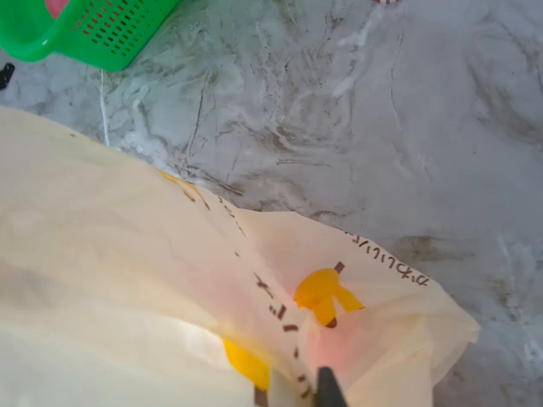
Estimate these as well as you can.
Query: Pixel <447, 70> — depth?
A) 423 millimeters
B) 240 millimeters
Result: B
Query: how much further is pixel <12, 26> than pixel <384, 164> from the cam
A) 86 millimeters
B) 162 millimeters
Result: A
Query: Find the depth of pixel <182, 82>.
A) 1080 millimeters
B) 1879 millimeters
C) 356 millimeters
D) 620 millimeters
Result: C
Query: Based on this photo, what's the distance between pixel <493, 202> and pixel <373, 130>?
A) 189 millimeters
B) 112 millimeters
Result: B
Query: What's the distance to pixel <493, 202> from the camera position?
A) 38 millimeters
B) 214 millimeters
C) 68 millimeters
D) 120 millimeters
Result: B
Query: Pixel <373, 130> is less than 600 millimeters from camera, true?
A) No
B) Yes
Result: B
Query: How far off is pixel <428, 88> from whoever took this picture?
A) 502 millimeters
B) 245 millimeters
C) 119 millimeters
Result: B
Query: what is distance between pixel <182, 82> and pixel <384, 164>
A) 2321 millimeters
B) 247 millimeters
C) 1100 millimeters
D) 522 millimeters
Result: B
